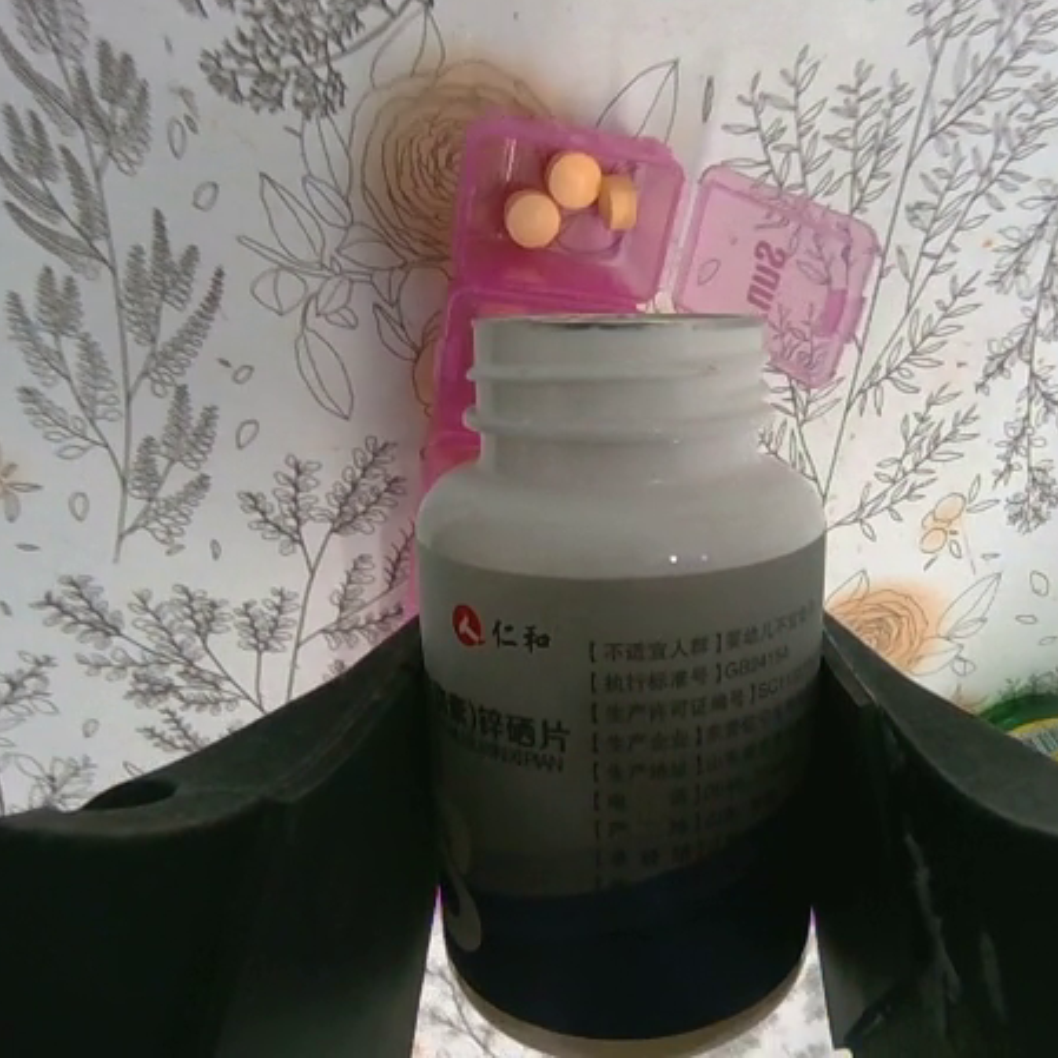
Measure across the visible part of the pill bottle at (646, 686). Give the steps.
True span ≈ 4.5 cm
Edges: (432, 686), (816, 686)
Span in pixels = 816 − 432 = 384 px
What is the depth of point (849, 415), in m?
0.226
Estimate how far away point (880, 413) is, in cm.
22.8
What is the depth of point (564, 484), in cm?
9.7
